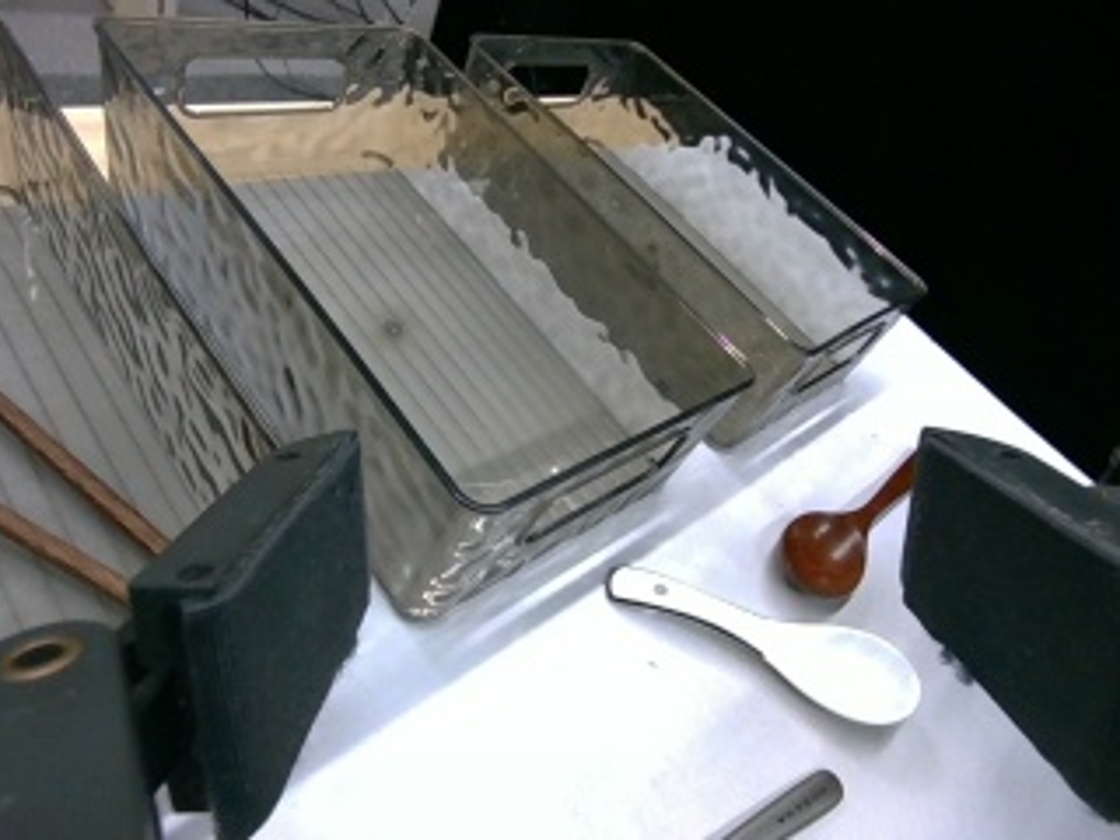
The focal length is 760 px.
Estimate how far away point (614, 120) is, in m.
0.545
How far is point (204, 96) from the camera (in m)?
0.345
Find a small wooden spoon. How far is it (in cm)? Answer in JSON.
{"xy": [820, 547], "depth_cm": 34.8}
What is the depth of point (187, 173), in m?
0.278
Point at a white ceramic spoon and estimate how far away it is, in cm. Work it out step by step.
Pixel: (838, 663)
Edge pixels: (648, 570), (914, 703)
Size in pixels = sqrt((914 - 648)**2 + (703 - 570)**2) = 297 px
Physical size ~ 12.1 cm
Distance = focal length * physical size / size in pixels = 760 * 12.1 / 297 = 31.0 cm
